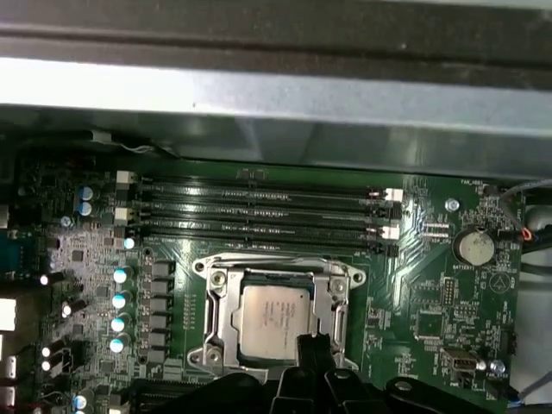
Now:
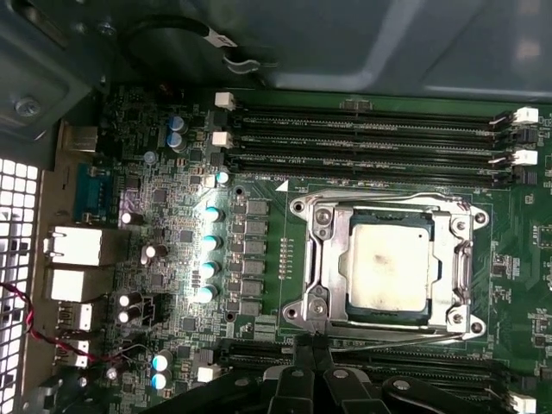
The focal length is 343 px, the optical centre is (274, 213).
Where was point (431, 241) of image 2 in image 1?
[311, 300]
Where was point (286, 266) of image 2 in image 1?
[190, 317]
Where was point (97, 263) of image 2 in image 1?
[13, 328]
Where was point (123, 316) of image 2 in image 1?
[46, 364]
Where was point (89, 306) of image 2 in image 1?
[13, 358]
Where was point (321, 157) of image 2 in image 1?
[220, 222]
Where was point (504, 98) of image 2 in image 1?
[385, 170]
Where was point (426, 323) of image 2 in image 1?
hidden
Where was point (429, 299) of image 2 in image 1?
hidden
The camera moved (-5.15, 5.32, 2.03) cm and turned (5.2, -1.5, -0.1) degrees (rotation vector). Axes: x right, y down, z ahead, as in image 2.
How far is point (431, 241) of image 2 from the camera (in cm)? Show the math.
Match in image 1: (311, 300)
Lens distortion: small
Corrected for the turn = (311, 300) rotated by (-5.2, 1.5, 0.1) degrees = (321, 334)
Shift in x = 321 − 431 = -110 px
Pixels from centre = 321 − 274 = 47 px
Depth = (focal length × move right − pixels from centre × move ahead) / shift = (343 × (-5.15) − 47 × 2.03) / (-110) = (-1766.45 − 95.41) / (-110) = -1861.86 / (-110) = 16.9 cm
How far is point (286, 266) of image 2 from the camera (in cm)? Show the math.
Match in image 1: (190, 317)
Lens distortion: small
Corrected for the turn = (190, 317) rotated by (-5.2, 1.5, 0.1) degrees = (197, 351)
Shift in x = 197 − 286 = -89 px
Pixels from centre = 197 − 274 = -77 px
Depth = (focal length × move right − pixels from centre × move ahead) / shift = (343 × (-5.15) − (-77) × 2.03) / (-89) = (-1766.45 − (-156.31)) / (-89) = -1610.14 / (-89) = 18.1 cm
